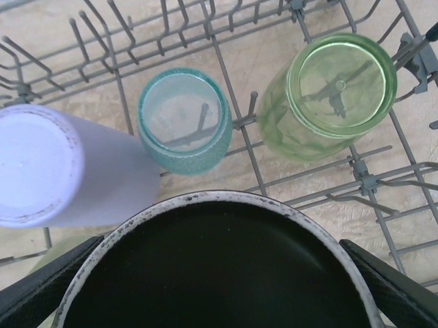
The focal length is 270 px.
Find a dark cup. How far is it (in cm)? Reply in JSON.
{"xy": [219, 267], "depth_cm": 8.5}
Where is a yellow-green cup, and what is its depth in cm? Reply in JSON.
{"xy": [335, 92], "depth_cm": 16.0}
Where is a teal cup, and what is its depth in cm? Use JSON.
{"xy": [183, 119], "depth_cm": 15.9}
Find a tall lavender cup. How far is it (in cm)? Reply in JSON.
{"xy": [62, 167], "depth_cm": 12.8}
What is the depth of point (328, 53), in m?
0.16
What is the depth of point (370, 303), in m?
0.08
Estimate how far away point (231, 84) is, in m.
0.31
